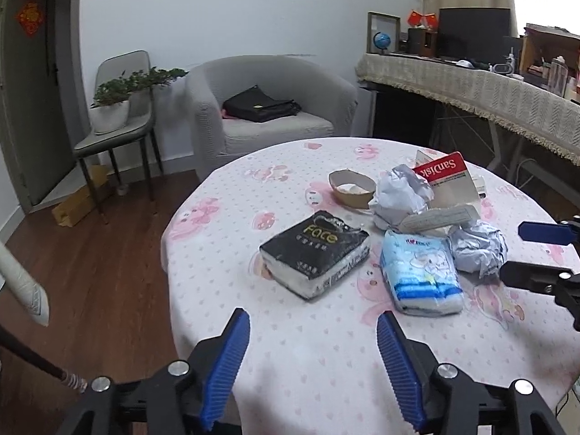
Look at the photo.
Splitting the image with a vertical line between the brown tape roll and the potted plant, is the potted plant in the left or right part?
left
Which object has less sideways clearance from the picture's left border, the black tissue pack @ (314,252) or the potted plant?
the potted plant
